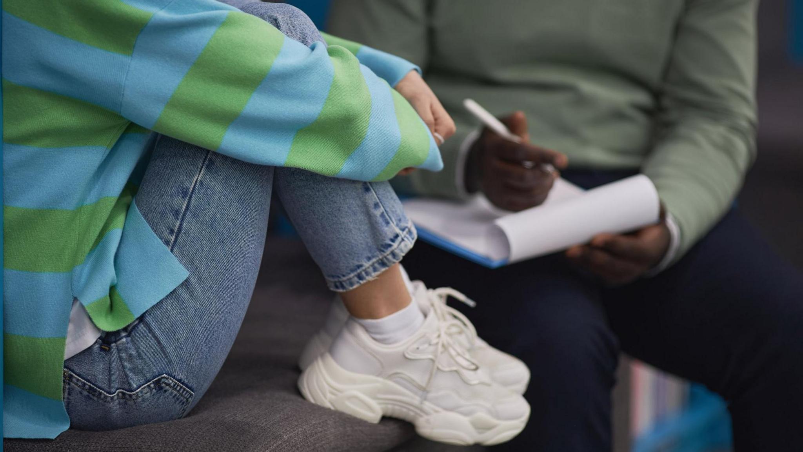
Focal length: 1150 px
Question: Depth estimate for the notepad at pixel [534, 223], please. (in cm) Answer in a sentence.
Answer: The estimated depth of the notepad at pixel [534, 223] from the camera is 143.0 centimetres.

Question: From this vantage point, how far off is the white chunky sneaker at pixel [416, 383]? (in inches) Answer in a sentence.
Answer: The white chunky sneaker at pixel [416, 383] has a depth from the camera of 51.2 inches.

